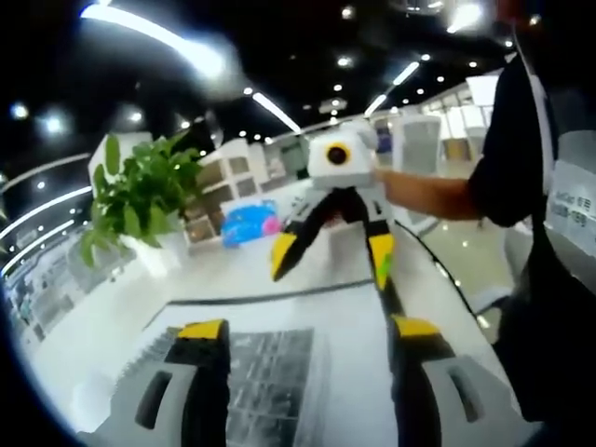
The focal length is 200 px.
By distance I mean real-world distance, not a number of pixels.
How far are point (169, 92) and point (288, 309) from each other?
350.7 centimetres

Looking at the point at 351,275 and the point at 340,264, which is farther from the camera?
the point at 340,264

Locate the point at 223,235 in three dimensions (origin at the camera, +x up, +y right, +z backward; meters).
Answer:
(-0.014, -0.180, -0.404)

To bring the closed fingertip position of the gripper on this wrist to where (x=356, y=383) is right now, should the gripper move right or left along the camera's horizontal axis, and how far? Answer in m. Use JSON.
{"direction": "right", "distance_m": 0.034}

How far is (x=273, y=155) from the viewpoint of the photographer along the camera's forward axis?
4830mm

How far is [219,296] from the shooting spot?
0.243 meters

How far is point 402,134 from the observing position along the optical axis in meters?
0.595

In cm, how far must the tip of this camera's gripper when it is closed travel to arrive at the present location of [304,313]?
5.9

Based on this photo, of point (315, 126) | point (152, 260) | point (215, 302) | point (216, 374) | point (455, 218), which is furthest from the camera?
point (315, 126)

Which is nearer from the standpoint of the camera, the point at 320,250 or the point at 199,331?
the point at 199,331

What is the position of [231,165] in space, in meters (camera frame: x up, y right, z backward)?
(0.172, -0.203, -0.492)

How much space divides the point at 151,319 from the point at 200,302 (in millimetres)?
102

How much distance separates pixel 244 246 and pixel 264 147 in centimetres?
493.0

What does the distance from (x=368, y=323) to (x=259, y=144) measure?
523.7 centimetres

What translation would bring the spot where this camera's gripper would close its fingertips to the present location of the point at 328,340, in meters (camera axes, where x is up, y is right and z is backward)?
(-0.037, 0.020, -0.013)

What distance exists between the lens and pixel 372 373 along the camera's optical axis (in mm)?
97

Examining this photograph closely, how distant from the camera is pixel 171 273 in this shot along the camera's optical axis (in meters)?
0.389

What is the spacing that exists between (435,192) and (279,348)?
0.326 meters

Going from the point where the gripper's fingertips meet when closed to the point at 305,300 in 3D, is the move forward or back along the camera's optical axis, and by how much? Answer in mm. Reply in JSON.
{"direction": "forward", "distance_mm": 71}

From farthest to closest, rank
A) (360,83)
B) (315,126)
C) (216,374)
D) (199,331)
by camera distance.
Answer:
1. (315,126)
2. (360,83)
3. (199,331)
4. (216,374)

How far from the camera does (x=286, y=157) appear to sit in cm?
487.6

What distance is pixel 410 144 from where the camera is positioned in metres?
0.628

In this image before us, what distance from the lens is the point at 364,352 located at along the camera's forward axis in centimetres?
11.6

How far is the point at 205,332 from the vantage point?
85mm

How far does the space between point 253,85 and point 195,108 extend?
1159 mm

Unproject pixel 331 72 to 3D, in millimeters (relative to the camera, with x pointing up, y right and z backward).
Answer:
(3012, 498, -2921)

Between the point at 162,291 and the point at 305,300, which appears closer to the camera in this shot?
the point at 305,300
